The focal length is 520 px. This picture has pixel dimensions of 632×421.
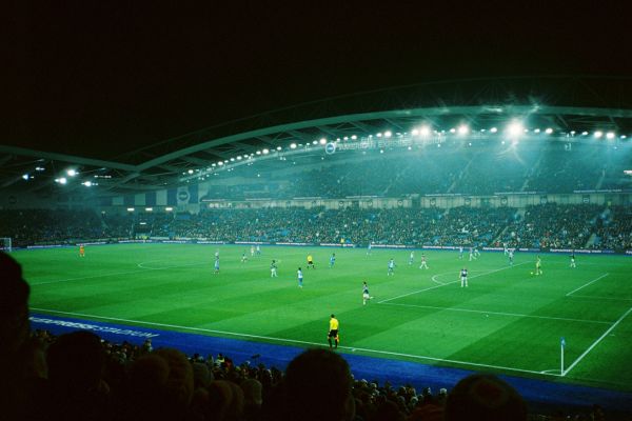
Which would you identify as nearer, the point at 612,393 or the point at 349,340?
the point at 612,393

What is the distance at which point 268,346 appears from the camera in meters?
21.4

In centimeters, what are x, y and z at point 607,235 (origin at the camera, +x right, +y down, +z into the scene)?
(3729, 317, 6675)

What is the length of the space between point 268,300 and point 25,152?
40511 mm

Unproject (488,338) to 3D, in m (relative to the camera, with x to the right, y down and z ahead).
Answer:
(7.31, 5.44, 22.14)

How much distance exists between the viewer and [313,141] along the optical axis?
6575 cm

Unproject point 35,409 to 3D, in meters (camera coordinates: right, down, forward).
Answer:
(-1.26, 0.90, 2.35)

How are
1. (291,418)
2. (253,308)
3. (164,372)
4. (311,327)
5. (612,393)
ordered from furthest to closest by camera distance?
(253,308) → (311,327) → (612,393) → (164,372) → (291,418)

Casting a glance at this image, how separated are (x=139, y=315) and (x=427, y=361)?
16.5m

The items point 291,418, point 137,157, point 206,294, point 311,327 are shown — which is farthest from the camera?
point 137,157

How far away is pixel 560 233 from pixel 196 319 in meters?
57.9

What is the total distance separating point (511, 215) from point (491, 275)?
130 ft

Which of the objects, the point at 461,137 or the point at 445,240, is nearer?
the point at 461,137

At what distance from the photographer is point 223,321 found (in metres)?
26.5

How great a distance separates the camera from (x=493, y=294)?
33.5 metres

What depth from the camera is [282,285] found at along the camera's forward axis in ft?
125

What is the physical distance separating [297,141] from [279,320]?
144 feet

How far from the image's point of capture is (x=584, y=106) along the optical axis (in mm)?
43125

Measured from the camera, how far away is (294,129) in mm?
61500

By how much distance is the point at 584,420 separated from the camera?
35.9ft

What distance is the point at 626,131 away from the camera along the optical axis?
5072cm

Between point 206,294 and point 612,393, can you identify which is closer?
point 612,393

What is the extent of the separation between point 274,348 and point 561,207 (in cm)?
6718
